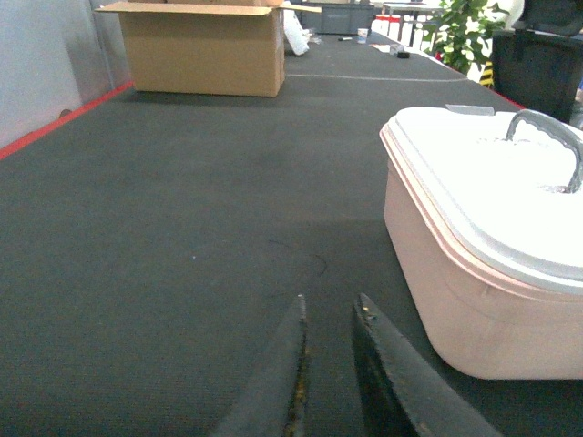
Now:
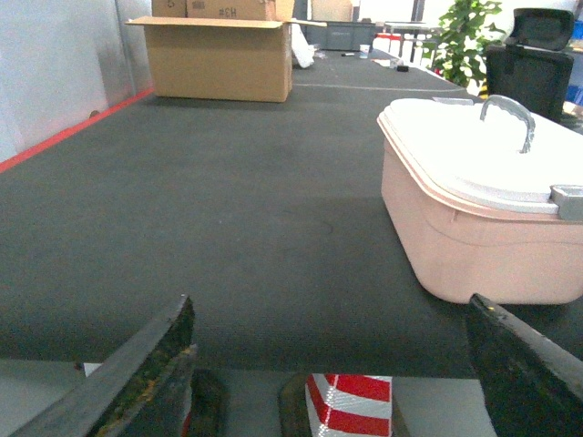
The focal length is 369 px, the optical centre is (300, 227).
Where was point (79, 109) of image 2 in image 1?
[47, 108]
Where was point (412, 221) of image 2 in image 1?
[423, 272]
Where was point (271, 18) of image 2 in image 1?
[261, 3]
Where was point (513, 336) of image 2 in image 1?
on the gripper
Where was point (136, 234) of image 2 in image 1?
[92, 276]
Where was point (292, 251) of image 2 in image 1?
[278, 298]
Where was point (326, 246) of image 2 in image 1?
[318, 290]
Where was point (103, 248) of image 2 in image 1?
[50, 298]
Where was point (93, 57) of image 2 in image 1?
[61, 49]
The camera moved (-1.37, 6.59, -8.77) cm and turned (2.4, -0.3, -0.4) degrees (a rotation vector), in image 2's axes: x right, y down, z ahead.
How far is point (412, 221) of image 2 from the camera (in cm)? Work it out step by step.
Match in image 1: (423, 272)
Lens distortion: small
Without the rotation = (423, 272) rotated by (-2.4, 0.3, 0.4) degrees = (426, 289)
Parallax in y = 289 - 221 = 68 px
Pixels from centre = 289 - 227 = 62 px
Depth = (focal length * move down - pixels from centre * move ahead) / parallax = (369 * 6.59 - 62 * (-8.77)) / 68 = (2431.71 - (-543.74)) / 68 = 2975.45 / 68 = 43.8 cm
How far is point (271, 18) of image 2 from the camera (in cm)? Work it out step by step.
Match in image 1: (261, 3)
Lens distortion: small
Without the rotation = (261, 3) rotated by (-2.4, 0.3, 0.4) degrees = (265, 23)
Parallax in x = 265 - 271 = -6 px, too small to triangulate
Depth: about 118.2 cm
